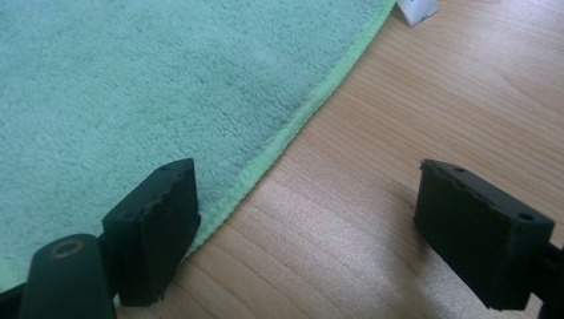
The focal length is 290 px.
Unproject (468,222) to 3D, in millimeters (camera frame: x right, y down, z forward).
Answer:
(45, 15, 69)

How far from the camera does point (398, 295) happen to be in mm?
91

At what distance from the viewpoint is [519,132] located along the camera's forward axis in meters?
0.116

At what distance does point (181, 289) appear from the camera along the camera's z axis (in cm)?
9.2

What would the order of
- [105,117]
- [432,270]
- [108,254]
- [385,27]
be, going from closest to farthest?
[108,254] < [432,270] < [105,117] < [385,27]

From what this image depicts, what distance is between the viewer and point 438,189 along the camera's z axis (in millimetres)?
78

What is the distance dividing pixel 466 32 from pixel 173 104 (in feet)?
0.469

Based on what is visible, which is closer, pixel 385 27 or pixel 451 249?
pixel 451 249

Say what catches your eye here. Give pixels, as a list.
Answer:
- white label (418, 11)

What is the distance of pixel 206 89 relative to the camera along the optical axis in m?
0.126

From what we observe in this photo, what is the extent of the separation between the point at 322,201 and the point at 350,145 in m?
0.026

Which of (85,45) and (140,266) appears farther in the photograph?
(85,45)

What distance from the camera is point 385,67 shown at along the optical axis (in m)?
0.132

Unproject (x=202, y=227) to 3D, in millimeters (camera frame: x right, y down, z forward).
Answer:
(-27, 24, 99)

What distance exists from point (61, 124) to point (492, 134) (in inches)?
6.97

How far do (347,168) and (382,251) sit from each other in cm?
3.2

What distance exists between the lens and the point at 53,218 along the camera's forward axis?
0.102 meters

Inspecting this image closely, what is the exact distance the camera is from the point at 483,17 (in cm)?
14.5
